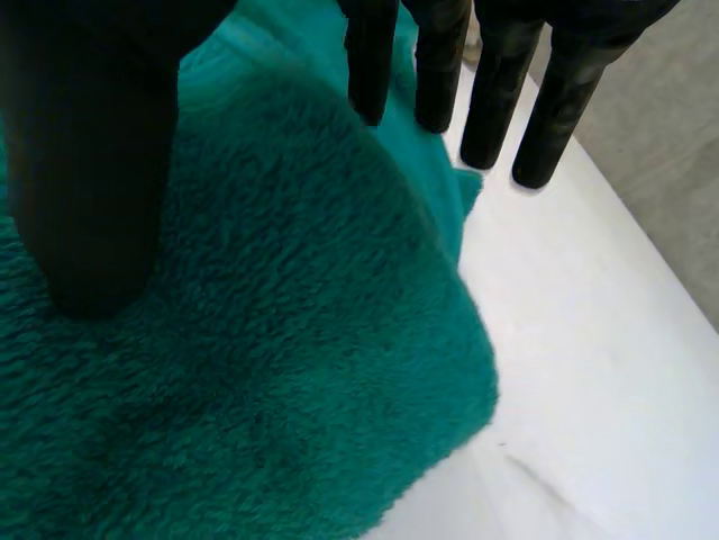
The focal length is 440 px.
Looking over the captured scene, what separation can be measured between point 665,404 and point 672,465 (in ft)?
0.192

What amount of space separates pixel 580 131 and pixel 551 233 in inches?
15.16

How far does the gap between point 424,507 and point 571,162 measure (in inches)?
20.59

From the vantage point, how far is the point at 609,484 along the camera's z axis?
23.3cm

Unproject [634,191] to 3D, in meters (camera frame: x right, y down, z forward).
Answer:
(0.393, -0.105, 0.619)

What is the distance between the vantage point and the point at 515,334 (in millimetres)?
256

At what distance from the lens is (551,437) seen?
0.225 m

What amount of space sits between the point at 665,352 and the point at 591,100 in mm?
428

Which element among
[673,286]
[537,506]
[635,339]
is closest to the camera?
[537,506]

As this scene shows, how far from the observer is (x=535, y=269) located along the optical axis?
31.9 cm

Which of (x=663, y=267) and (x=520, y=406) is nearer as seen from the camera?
(x=520, y=406)

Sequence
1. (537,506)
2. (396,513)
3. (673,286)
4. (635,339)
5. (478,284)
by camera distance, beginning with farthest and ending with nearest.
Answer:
(673,286) → (635,339) → (478,284) → (537,506) → (396,513)

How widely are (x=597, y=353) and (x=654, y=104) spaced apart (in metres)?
0.473

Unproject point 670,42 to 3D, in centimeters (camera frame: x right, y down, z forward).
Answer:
(41.8, -29.8, 58.4)

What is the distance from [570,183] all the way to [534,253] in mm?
220

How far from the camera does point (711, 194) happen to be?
1.820 ft

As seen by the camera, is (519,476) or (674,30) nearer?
(519,476)

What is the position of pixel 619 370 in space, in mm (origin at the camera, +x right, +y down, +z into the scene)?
(187, 74, 312)

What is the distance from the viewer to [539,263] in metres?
0.327

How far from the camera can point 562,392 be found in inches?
9.97

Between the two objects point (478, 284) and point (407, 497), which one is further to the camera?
point (478, 284)

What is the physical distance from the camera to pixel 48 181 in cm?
6.4

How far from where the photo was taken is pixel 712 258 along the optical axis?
1.820 feet
